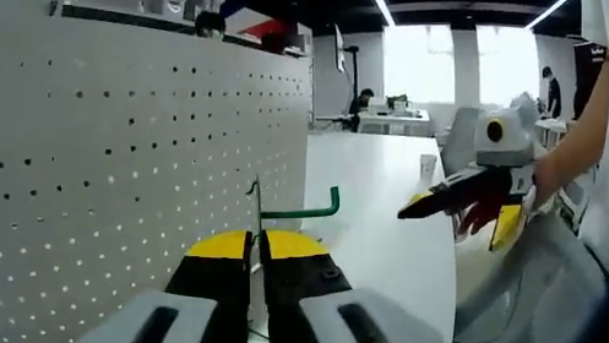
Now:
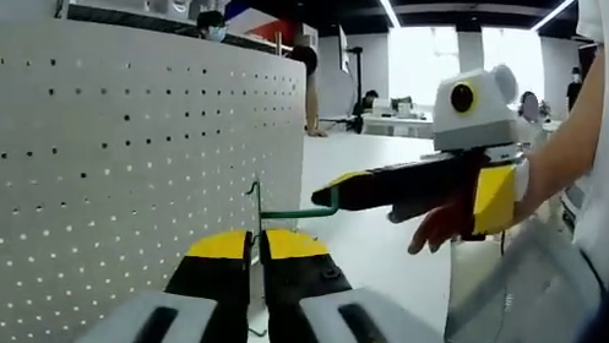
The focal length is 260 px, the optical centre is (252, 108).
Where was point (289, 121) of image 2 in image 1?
[293, 122]
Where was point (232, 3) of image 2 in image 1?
[226, 3]
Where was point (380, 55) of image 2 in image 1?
[375, 54]
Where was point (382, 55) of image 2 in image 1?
[378, 54]
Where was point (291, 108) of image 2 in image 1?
[295, 109]
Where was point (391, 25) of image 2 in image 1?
[386, 23]
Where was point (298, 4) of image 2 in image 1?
[292, 3]
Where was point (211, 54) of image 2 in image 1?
[215, 54]
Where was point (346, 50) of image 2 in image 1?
[342, 49]
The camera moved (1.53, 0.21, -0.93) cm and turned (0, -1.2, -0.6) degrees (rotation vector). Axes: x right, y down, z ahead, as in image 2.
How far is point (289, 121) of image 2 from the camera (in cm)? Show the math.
Match in image 1: (293, 122)
Lens distortion: small
Corrected for the turn = (293, 122) rotated by (0, 1.2, 0.6) degrees = (298, 123)
Shift in x = 298 − 289 = 9 px, too small to triangulate
Estimated depth ≈ 48.4 cm
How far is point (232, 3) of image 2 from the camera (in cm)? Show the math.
Match in image 1: (226, 3)
Lens distortion: too large to triangulate
Estimated depth ≈ 392.7 cm
